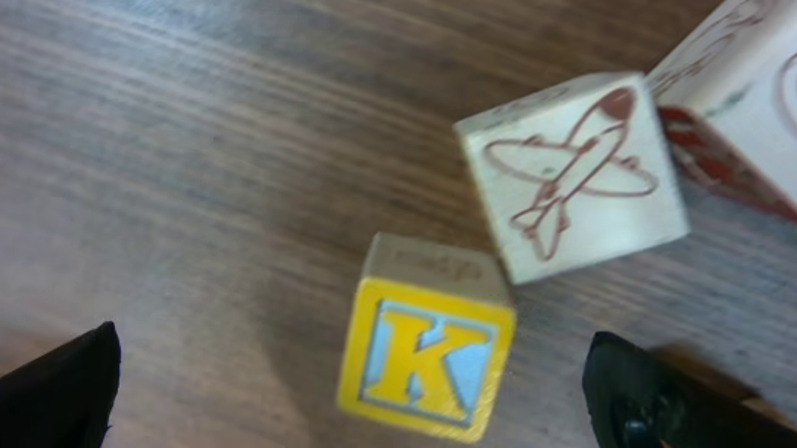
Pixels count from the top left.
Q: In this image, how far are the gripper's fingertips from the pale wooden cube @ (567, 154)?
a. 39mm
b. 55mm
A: b.
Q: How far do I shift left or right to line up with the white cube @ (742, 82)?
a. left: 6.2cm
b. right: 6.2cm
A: b.
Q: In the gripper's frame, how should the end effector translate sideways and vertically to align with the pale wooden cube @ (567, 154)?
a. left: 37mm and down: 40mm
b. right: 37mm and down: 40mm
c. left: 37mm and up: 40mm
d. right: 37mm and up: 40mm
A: d.
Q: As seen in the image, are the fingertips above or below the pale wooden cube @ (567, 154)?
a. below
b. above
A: a.
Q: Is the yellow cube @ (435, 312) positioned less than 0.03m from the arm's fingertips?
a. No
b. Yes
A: b.
